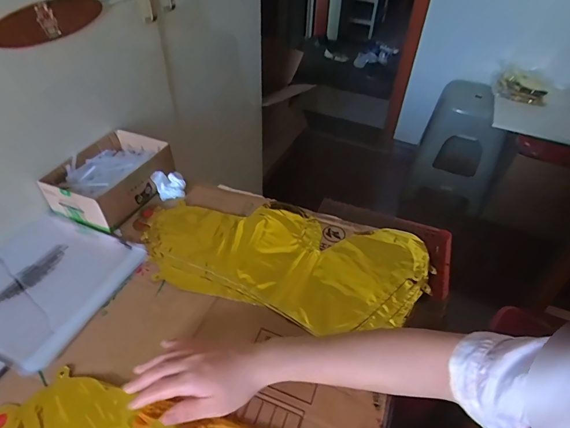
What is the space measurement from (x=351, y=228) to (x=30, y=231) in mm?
541

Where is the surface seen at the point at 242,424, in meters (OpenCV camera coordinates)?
(-0.046, 0.228, 0.394)

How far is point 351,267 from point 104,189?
16.13 inches

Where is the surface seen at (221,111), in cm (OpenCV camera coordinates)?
(-23.8, -38.3, 135.8)

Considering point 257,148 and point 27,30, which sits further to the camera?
point 257,148

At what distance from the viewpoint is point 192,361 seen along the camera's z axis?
0.372 metres

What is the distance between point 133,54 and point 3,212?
35.9 centimetres

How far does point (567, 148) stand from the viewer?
1.765 m

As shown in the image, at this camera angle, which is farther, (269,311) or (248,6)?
(248,6)

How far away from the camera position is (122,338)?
1.536 feet

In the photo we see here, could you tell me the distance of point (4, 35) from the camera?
483 mm

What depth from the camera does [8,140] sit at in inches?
23.05

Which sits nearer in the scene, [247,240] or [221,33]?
[247,240]

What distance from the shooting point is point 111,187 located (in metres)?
0.583

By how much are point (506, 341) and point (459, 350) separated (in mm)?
44

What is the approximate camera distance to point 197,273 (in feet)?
1.776

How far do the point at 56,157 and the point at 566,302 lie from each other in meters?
1.305

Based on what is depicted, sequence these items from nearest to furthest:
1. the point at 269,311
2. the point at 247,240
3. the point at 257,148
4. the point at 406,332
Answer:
1. the point at 406,332
2. the point at 269,311
3. the point at 247,240
4. the point at 257,148

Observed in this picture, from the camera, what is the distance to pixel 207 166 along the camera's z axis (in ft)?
4.836

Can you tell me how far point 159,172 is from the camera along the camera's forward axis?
2.156ft

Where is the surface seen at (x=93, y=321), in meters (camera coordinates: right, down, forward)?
(-0.255, 0.144, 0.484)

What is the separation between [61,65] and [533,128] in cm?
190.3

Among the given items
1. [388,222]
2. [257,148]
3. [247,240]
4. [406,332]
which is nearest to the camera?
[406,332]
